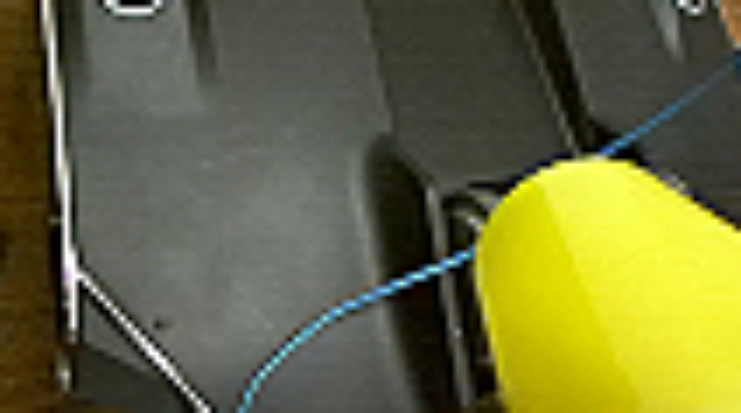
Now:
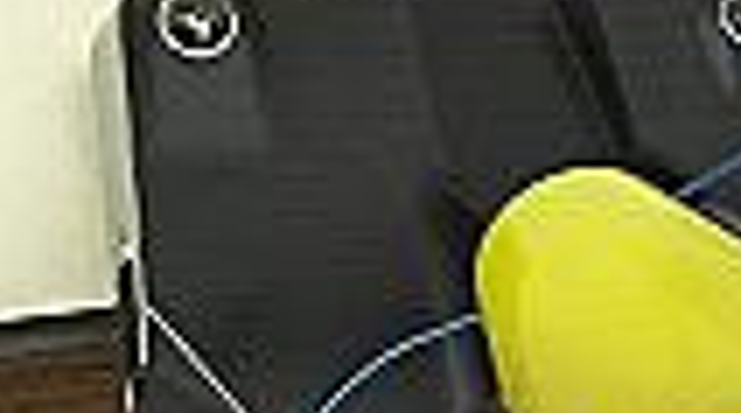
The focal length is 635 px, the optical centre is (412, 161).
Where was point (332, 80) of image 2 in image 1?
[273, 40]
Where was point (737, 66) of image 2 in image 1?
[687, 38]
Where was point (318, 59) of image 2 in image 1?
[259, 19]
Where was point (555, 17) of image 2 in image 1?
out of view
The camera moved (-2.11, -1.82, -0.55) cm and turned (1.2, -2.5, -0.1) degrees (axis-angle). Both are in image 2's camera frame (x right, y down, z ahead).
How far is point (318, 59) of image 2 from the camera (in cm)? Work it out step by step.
In image 1: (259, 19)
Lens distortion: small
Corrected for the turn = (259, 19) rotated by (-1.2, 2.5, 0.1) degrees = (289, 34)
Parallax in x = 289 − 318 = -29 px
Pixels from centre = 289 − 412 = -123 px
Depth = (focal length × move right − pixels from centre × move ahead) ÷ parallax = (635 × (-2.11) − (-123) × (-0.55)) ÷ (-29) = (-1339.85 − 67.65) ÷ (-29) = -1407.5 ÷ (-29) = 48.5 cm
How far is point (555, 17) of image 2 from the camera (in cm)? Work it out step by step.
In image 1: out of view, so can't triangulate
Depth by eye ≈ 63.4 cm
